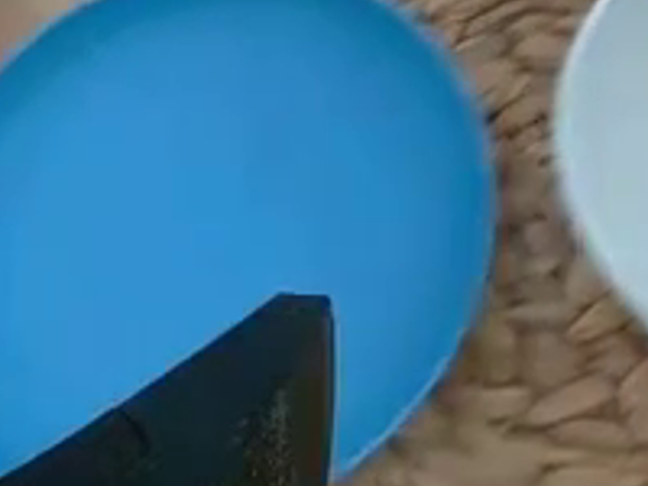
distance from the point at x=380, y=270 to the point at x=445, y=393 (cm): 4.4
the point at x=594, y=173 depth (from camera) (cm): 27.9
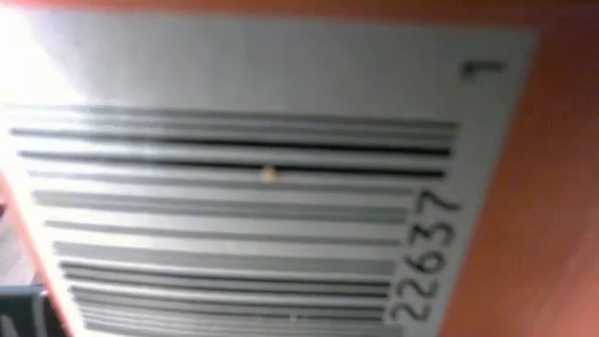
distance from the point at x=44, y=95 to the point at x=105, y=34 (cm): 0.6
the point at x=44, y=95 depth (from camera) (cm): 1.8
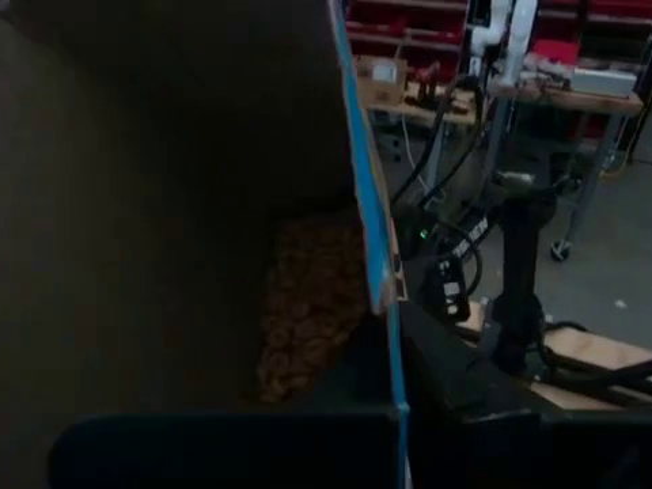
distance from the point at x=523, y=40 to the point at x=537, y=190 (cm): 219.0
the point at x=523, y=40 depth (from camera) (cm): 232.0
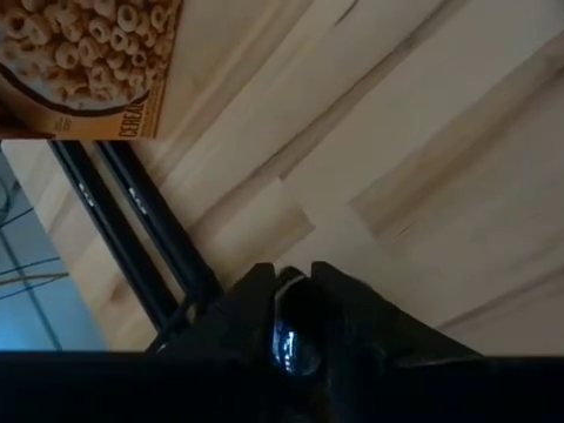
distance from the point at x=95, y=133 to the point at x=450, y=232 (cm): 24.9
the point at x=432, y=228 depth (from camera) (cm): 23.0
